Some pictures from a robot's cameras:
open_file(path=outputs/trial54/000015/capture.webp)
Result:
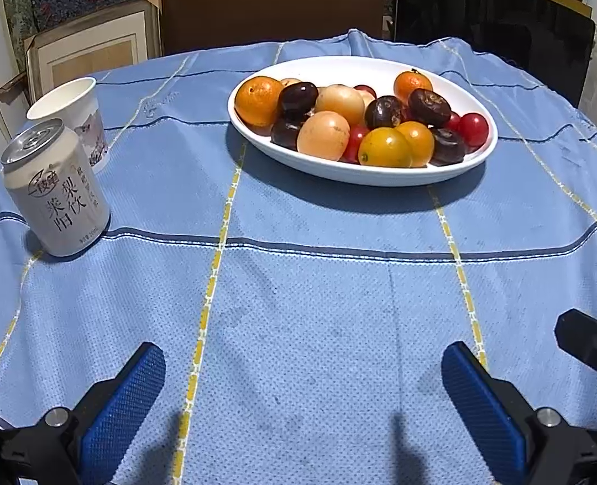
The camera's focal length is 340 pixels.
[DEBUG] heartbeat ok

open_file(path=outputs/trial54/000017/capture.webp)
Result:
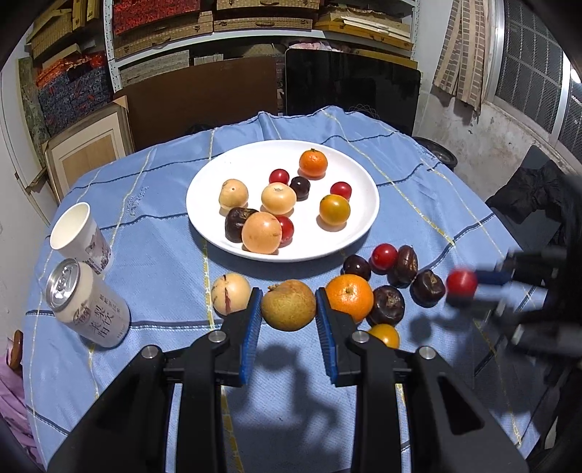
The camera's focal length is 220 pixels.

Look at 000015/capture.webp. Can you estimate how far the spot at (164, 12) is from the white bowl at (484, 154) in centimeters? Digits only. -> 126.1
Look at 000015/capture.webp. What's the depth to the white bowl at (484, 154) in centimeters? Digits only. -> 23.1
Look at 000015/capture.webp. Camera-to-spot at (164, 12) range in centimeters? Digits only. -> 97.9
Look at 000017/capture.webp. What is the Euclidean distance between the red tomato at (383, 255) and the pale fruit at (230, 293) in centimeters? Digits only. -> 16.2
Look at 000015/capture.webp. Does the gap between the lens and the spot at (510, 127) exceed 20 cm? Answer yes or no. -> yes
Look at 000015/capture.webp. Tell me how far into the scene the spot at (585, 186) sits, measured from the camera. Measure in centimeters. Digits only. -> 23.7
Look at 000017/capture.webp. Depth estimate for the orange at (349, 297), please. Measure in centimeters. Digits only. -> 17.8
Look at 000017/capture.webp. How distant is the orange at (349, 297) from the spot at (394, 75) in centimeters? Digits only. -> 151.2
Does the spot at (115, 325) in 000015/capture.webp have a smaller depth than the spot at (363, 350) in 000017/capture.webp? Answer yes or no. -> no
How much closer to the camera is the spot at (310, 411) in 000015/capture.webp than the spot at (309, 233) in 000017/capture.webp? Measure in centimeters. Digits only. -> 11.9
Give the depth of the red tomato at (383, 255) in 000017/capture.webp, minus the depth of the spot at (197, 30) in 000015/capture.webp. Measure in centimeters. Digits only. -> -82.2
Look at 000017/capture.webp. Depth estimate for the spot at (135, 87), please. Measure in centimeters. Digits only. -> 74.7
